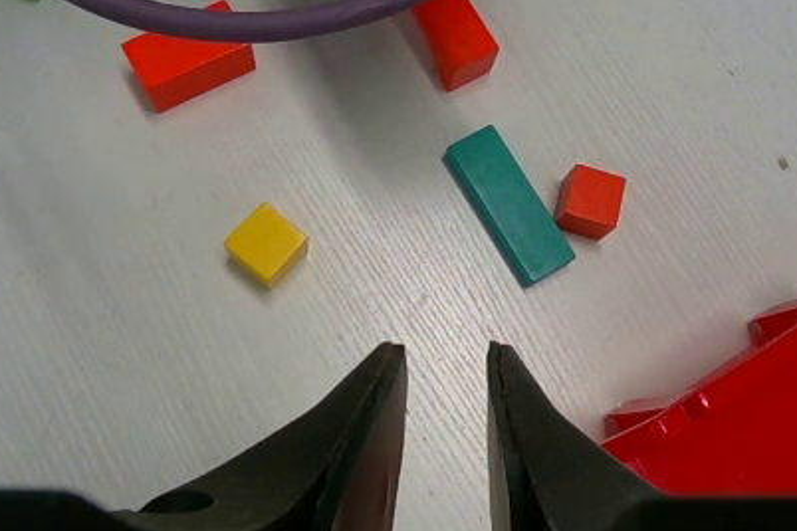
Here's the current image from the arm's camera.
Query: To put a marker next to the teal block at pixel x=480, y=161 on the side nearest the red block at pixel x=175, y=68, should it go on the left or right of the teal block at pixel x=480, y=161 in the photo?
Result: left
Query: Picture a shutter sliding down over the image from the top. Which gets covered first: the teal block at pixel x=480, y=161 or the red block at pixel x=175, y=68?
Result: the red block
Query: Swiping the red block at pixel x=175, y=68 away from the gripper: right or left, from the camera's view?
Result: left
